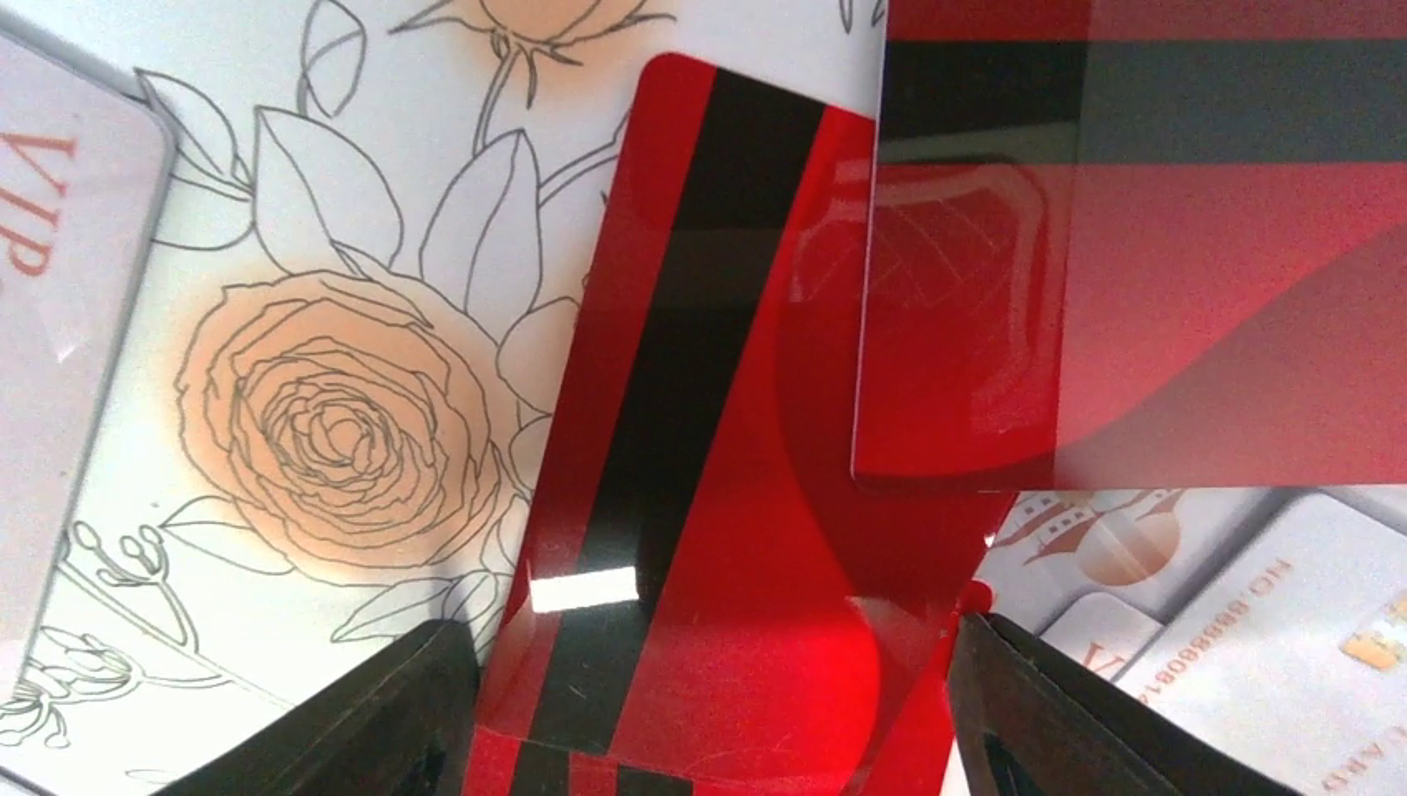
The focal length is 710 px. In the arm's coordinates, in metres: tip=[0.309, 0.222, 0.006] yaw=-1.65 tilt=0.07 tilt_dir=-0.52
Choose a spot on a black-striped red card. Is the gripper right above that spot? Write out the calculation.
Black-striped red card: pixel (714, 481)
Where the gripper would land: (721, 657)
Error right in the picture ≈ 0.000 m
Error up in the picture ≈ 0.027 m
Picture right, in the arm's axes = (cos(yaw), sin(yaw)) = (cos(-1.65), sin(-1.65)) = (-0.079, -0.997)
Picture up, in the arm's axes = (-sin(yaw), cos(yaw)) = (0.997, -0.079)
Move = error right * picture right + error up * picture up = 0.000 * (-0.079, -0.997) + 0.027 * (0.997, -0.079) = (0.027, -0.002) m
Goal = tip + move = (0.309, 0.222) + (0.027, -0.002) = (0.336, 0.220) m
Distance to move = sqrt(0.027^2 + (-0.002)^2) = 0.027 m
Lined up (within 0.02 m)? 0.027 >= 0.02, so no
